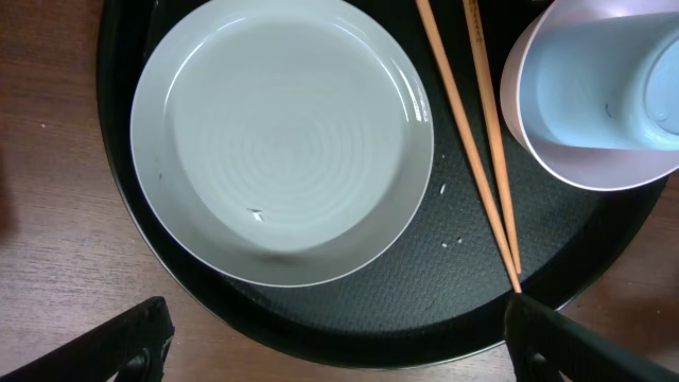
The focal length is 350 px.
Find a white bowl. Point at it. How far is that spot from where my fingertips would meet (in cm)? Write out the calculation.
Where the fingertips would meet: pixel (337, 313), depth ~ 9.5 cm
White bowl: pixel (283, 127), depth ~ 22.8 cm
Forward = object depth - fingertip depth = 22.8 - 9.5 = 13.3 cm
Right of the fingertips ~ -3.7 cm
Down from the fingertips ~ -7.6 cm
Distance = sqrt(forward**2 + right**2 + down**2) = sqrt(13.3**2 + (-3.7)**2 + (-7.6)**2) = 15.8 cm
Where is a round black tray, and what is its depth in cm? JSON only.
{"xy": [408, 314], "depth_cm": 27.3}
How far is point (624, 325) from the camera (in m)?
0.28
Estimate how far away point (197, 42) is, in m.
0.20
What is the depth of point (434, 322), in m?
0.28
